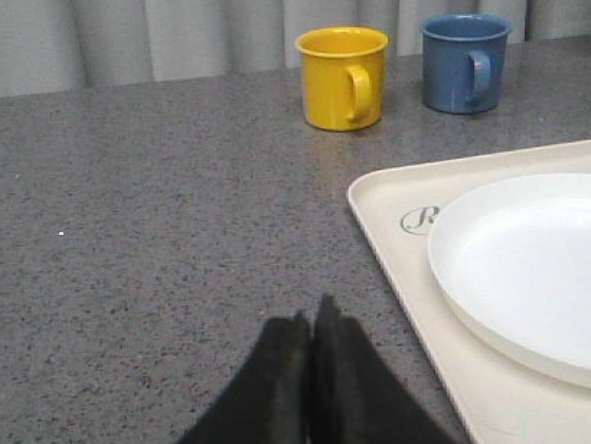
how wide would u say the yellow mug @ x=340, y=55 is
6.7 centimetres
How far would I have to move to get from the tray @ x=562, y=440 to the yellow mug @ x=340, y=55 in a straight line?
34.3 centimetres
